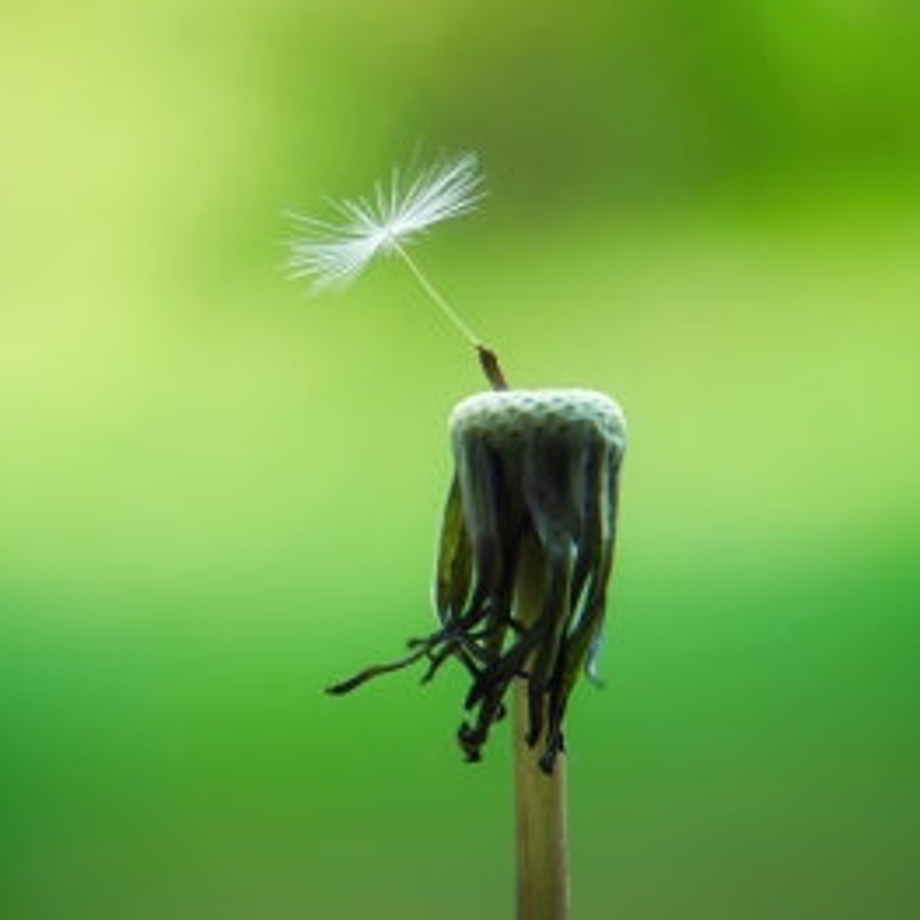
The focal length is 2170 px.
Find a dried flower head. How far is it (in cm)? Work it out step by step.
Location: (522, 554)
Edge pixels: (477, 760), (550, 393)
Size in pixels = √((550 − 477)² + (760 − 393)²) = 374 px
Physical size ≈ 1.7 cm
Distance from the camera = focal length × physical size ÷ size in pixels = 2170 × 1.7 ÷ 374 = 9.9 cm
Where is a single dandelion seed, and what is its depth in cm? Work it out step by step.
Location: (386, 225)
Edge pixels: (288, 274), (480, 180)
Size in pixels = √((480 − 288)² + (274 − 180)²) = 214 px
Physical size ≈ 1.2 cm
Distance from the camera = focal length × physical size ÷ size in pixels = 2170 × 1.2 ÷ 214 = 12.2 cm
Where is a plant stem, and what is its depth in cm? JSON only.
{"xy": [540, 872], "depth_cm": 10.4}
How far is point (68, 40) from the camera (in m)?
0.133
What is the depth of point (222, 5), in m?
0.132
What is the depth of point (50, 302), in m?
0.132
